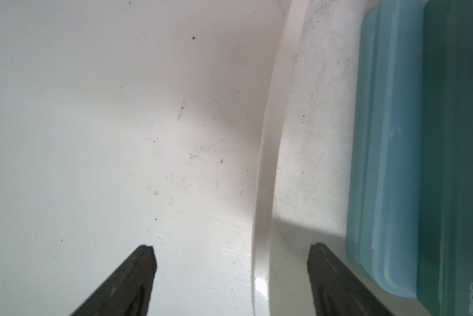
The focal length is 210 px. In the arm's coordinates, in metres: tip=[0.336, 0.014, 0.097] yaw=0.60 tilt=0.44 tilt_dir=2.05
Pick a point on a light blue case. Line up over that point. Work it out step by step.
Light blue case: at (382, 32)
Going straight down, the gripper lands at: (229, 192)
Gap right in the picture ≈ 0.111 m
Gap up in the picture ≈ 0.117 m
Picture right, in the arm's axes = (cos(yaw), sin(yaw)) = (cos(0.60), sin(0.60)) = (0.825, 0.565)
Picture up, in the arm's axes = (-sin(yaw), cos(yaw)) = (-0.565, 0.825)
Move = gap right × picture right + gap up × picture up = 0.111 × (0.825, 0.565) + 0.117 × (-0.565, 0.825) = (0.025, 0.159) m
New position = tip + move = (0.336, 0.014) + (0.025, 0.159) = (0.361, 0.173) m
Distance to move = √(0.025² + 0.159²) = 0.161 m
Lined up before the move (within 0.02 m)? 0.161 ≥ 0.02, so no
